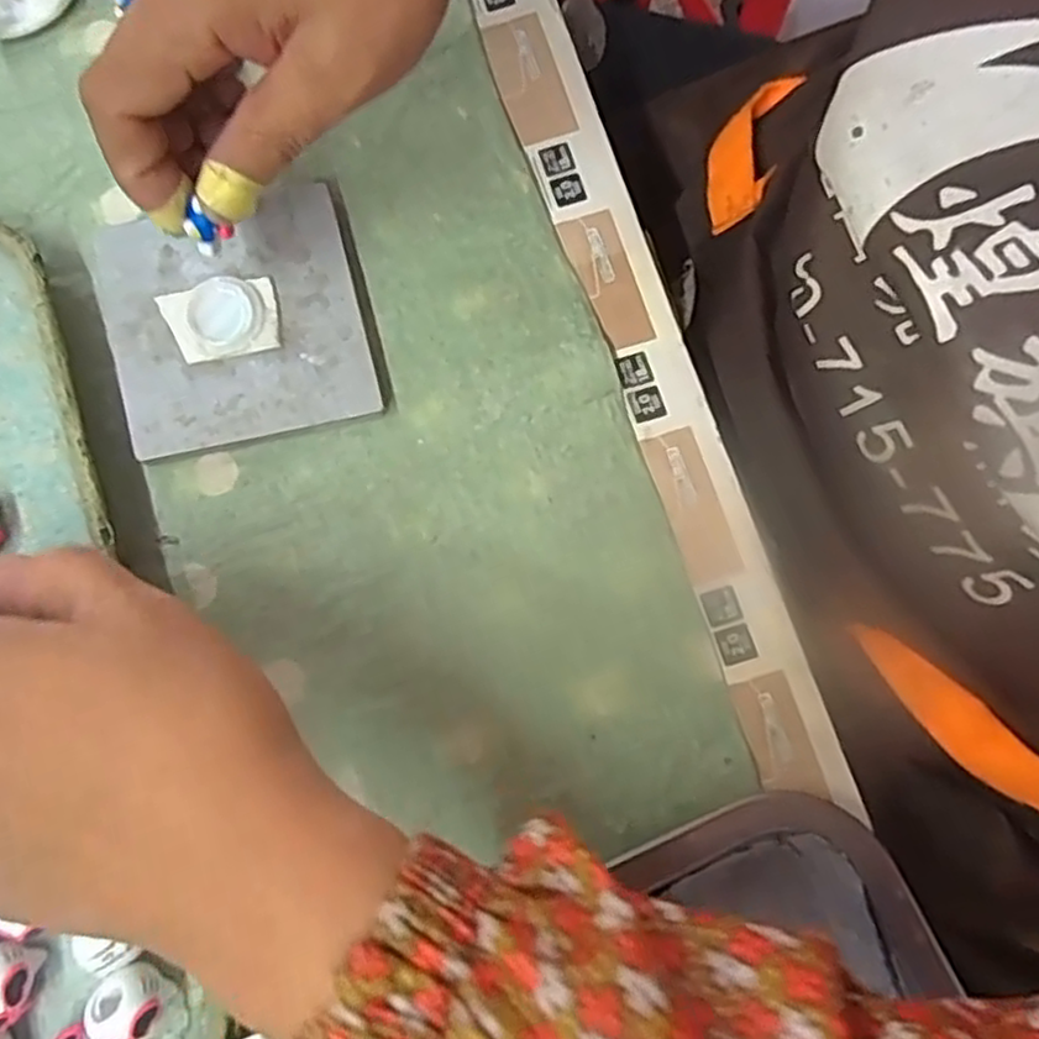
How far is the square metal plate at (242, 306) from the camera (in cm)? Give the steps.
Edge pixels: (109, 349), (358, 288)
Physical span ≈ 10.1 cm
Span in pixels = √((358 - 109)² + (349 - 288)²) = 256 px
Focal length ≈ 810 px
Distance from the camera = focal length · physical span / span in pixels = 810 · 10.1 / 256 = 32.0 cm
